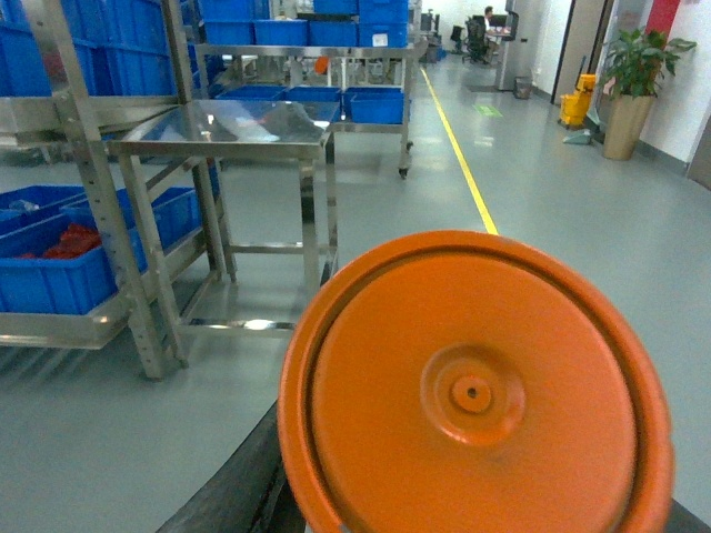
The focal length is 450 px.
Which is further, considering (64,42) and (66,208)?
(66,208)

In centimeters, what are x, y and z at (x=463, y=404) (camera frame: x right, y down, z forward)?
(1.7, 2.1, 7.3)

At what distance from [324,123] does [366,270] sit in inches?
52.31

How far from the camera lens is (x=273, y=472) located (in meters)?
0.070

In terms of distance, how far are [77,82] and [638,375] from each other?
1.250m

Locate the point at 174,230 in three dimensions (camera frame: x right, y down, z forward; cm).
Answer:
(-74.6, -18.5, 177.6)

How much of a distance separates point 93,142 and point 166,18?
2.180ft

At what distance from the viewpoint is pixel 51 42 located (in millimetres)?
944

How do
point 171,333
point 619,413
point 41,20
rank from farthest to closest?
point 171,333 → point 41,20 → point 619,413

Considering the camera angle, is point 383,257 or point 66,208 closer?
point 383,257

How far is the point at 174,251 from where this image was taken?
1665 millimetres

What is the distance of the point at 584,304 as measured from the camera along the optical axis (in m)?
0.069

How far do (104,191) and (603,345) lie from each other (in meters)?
1.279

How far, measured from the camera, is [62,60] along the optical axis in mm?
964

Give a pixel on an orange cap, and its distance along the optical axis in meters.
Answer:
(478, 389), 0.073 meters

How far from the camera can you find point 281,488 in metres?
0.071

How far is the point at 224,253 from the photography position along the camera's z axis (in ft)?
6.326

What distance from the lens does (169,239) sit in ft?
5.700
